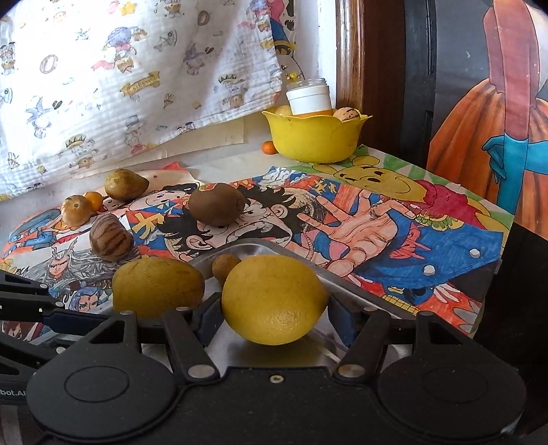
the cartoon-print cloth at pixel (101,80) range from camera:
11 in
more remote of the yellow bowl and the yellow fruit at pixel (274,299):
The yellow bowl
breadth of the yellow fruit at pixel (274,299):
2 in
